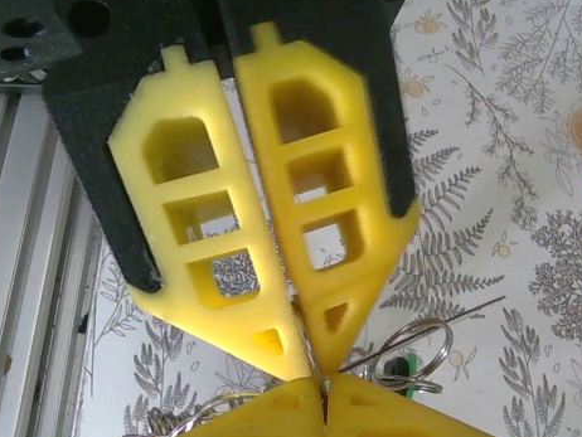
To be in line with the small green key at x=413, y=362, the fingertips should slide 0.053 m to the right.
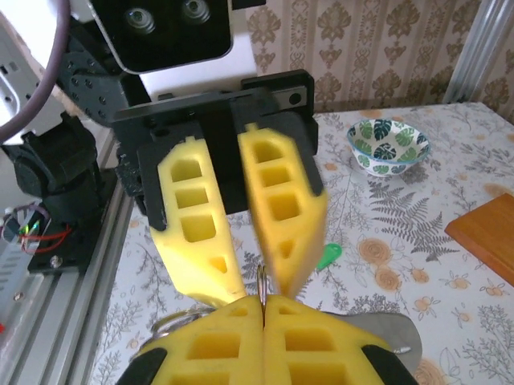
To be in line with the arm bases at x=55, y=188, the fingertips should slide 0.236 m to the left.
